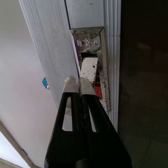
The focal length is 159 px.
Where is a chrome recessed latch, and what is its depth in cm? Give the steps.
Location: (90, 67)
Edge pixels: (78, 71), (106, 69)
Size in the image = sqrt((106 - 78)^2 + (71 - 69)^2) = 28 px
Physical size: about 2.6 cm
Depth = focal length * physical size / size in the image = 159 * 2.6 / 28 = 14.8 cm
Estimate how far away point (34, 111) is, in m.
0.719
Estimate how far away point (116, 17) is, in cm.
10.9
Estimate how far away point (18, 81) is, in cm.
60.6
